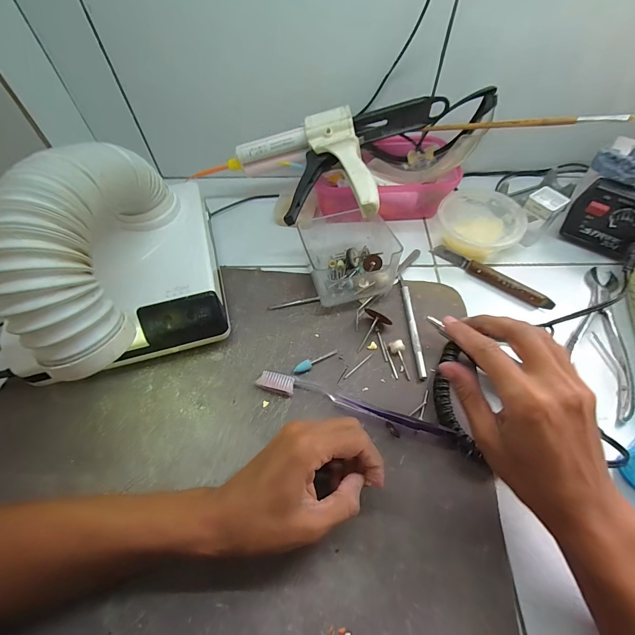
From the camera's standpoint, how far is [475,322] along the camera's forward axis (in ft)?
0.858

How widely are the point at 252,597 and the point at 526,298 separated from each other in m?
0.395

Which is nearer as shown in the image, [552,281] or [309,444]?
[309,444]

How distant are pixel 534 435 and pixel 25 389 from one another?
0.458m

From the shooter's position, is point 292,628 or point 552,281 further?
point 552,281

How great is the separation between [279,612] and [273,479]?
0.107 m

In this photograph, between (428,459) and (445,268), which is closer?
(428,459)

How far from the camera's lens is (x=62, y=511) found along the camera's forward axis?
0.773ft

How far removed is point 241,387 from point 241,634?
18.6cm

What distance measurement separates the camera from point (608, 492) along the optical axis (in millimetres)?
210

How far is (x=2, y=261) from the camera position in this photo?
0.650ft

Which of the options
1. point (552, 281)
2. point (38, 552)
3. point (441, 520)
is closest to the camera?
point (38, 552)

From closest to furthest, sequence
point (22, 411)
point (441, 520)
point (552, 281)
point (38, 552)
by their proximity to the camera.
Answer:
1. point (38, 552)
2. point (441, 520)
3. point (22, 411)
4. point (552, 281)

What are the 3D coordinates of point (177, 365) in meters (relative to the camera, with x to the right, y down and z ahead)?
(-0.148, 0.051, 0.352)

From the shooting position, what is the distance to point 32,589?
23.0 centimetres

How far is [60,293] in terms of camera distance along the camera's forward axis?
20.9 centimetres

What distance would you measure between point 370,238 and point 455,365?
217 millimetres

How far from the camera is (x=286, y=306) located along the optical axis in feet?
1.278

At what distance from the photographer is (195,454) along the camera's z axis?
305 millimetres

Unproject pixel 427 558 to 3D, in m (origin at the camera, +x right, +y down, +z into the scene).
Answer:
(0.086, 0.188, 0.259)

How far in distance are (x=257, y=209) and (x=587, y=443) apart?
45.0 centimetres

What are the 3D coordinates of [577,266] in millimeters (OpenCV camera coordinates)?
(325, -63, 415)

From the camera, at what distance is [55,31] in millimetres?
397
